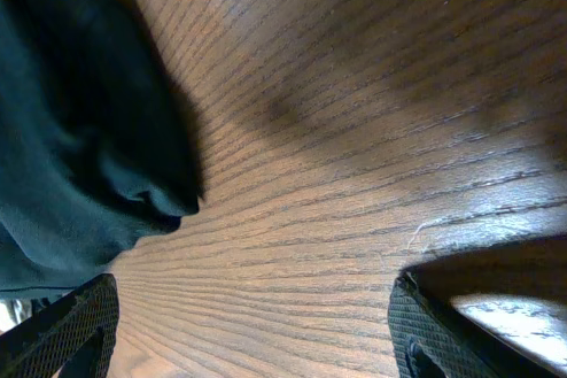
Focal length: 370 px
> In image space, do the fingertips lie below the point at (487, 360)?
no
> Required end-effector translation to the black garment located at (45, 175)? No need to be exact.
8 cm left, 1 cm up, 6 cm forward
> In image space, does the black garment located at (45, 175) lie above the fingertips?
yes
